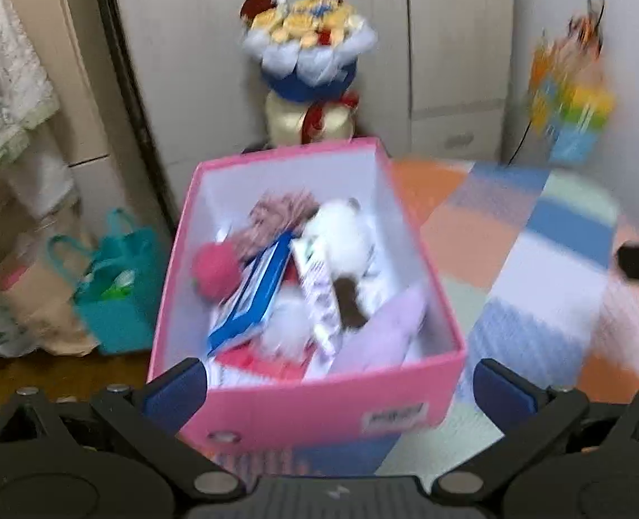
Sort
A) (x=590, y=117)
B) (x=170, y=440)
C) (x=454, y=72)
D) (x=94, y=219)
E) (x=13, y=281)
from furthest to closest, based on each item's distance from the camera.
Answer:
(x=94, y=219)
(x=454, y=72)
(x=13, y=281)
(x=590, y=117)
(x=170, y=440)

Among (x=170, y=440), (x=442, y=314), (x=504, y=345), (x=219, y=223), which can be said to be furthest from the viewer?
(x=219, y=223)

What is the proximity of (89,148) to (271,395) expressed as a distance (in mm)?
1118

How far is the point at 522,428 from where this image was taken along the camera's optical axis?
7.2cm

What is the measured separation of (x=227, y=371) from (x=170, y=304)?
9.7 centimetres

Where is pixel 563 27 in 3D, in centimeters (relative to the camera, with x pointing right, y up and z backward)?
(62.4, 60.6, -81.8)

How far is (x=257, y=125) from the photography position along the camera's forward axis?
1051mm

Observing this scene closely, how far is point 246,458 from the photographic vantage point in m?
0.310

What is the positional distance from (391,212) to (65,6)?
1021 mm

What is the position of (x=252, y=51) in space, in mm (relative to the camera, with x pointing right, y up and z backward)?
(-127, 389, -706)

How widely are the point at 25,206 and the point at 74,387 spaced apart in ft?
1.914

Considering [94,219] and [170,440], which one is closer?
[170,440]

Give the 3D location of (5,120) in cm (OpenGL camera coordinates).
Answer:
(-74.4, 32.7, -73.6)

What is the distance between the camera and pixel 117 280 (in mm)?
1022

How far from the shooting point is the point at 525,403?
9.4 centimetres

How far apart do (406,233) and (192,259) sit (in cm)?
20.2

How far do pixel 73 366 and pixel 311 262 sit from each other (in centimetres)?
119.9

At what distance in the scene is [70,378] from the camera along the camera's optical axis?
45.36 inches

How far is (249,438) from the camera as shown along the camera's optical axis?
0.289m

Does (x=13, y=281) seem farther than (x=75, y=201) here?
No

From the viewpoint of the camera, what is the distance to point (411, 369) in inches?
9.41

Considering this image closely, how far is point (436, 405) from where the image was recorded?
11.03 inches

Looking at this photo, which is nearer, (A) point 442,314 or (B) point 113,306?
(A) point 442,314
